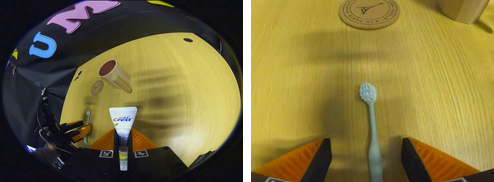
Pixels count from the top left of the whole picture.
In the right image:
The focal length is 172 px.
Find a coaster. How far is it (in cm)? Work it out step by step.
Location: (368, 11)
Endpoints: (339, 11), (399, 11)
Apparent size = 399 - 339 = 60 px
Actual size: about 9.3 cm
Distance = focal length * actual size / apparent size = 172 * 9.3 / 60 = 26.7 cm
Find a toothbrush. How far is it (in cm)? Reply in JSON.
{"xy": [374, 156], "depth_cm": 13.6}
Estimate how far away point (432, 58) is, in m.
0.204
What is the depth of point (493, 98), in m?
0.168
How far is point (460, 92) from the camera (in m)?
0.176
